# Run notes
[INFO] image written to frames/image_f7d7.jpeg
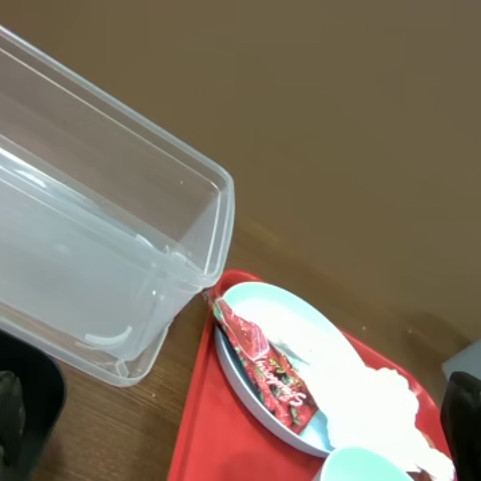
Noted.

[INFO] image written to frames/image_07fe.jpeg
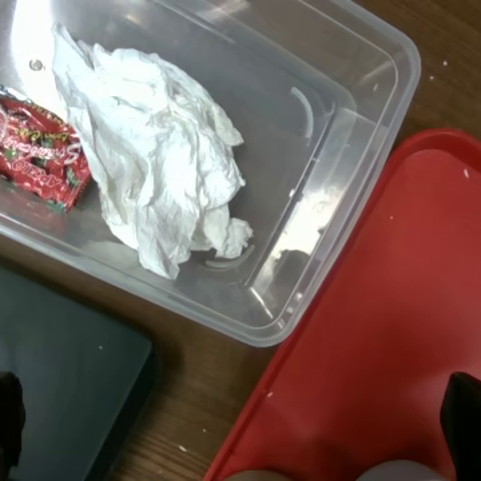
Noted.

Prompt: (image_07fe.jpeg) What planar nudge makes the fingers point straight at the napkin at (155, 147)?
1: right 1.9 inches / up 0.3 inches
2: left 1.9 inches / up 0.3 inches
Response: 2: left 1.9 inches / up 0.3 inches

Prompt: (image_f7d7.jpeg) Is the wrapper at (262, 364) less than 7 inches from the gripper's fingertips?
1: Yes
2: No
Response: 2: No

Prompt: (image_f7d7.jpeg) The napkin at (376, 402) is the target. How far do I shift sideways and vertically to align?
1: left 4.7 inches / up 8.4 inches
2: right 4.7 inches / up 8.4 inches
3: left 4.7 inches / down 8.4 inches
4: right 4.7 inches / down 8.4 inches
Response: 4: right 4.7 inches / down 8.4 inches

